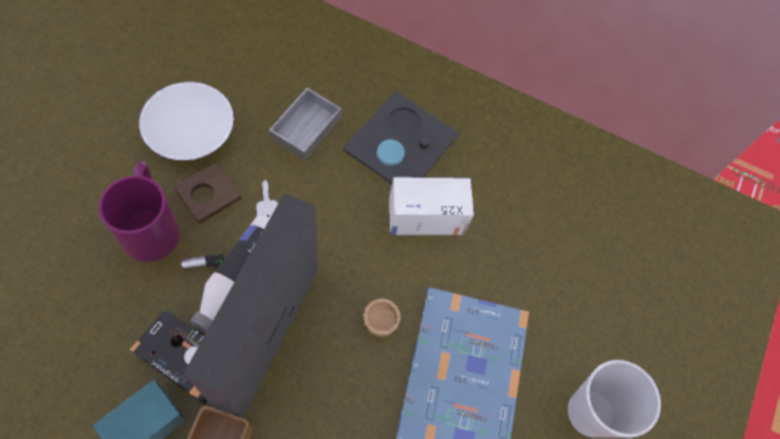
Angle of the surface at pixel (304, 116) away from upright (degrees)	89
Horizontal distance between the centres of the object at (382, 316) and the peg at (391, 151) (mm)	235
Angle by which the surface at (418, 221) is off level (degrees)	90
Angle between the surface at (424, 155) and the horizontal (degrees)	1
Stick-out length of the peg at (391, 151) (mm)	8
